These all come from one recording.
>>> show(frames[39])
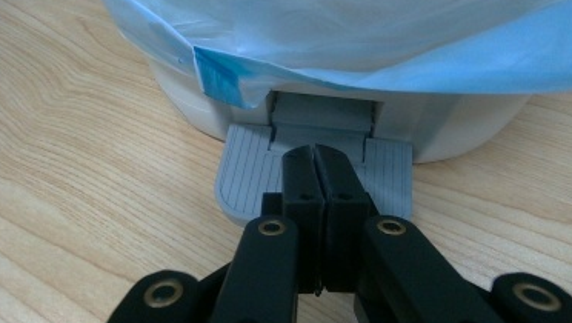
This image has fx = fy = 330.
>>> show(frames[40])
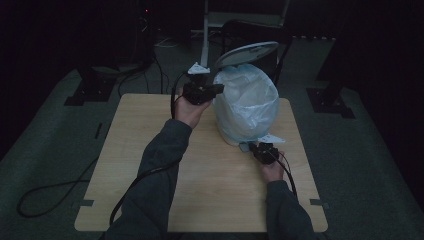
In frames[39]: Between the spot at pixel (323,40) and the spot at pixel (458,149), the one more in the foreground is the spot at pixel (323,40).
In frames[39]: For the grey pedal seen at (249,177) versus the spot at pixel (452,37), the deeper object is the grey pedal seen at (249,177).
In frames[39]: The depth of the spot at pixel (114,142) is 14.4 centimeters.
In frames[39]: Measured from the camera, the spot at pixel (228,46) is 7.7 centimeters away.
